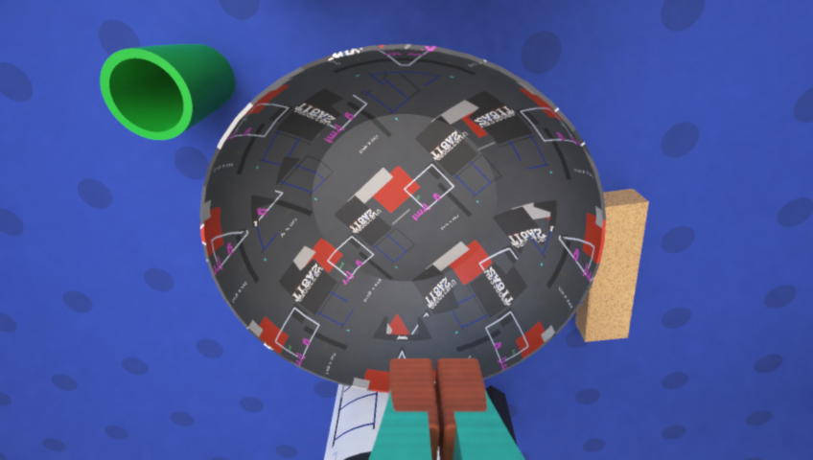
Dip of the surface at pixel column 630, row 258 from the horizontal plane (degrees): 0
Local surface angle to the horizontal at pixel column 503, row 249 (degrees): 45
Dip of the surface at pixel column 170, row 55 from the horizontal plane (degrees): 89
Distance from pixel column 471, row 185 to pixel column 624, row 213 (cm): 7
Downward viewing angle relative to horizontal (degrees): 61
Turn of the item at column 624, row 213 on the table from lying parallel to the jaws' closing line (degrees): 80
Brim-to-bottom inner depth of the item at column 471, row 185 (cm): 5
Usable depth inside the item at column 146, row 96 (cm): 4
